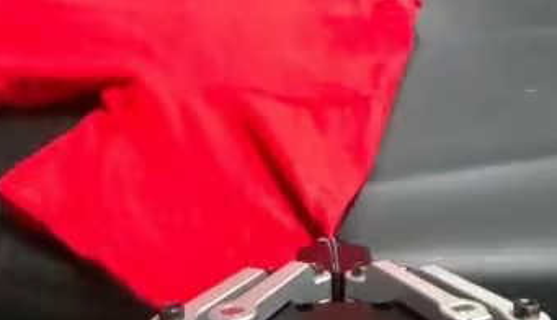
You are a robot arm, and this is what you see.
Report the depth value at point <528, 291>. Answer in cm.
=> 25.2 centimetres
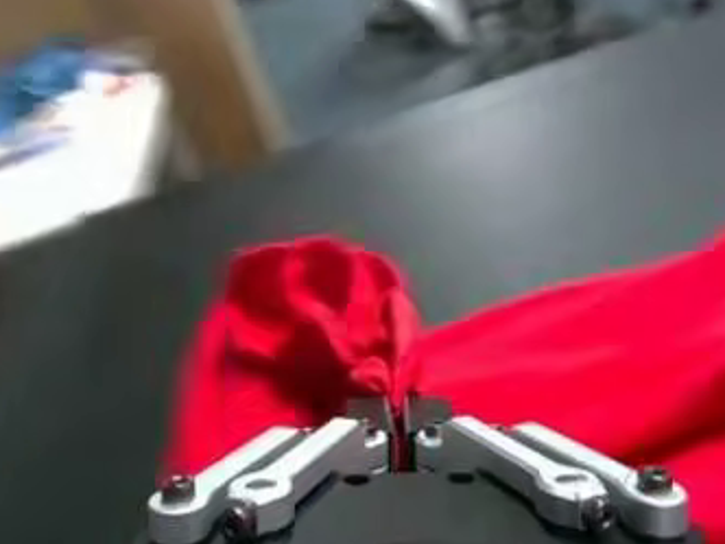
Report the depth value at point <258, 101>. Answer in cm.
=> 101.2 centimetres
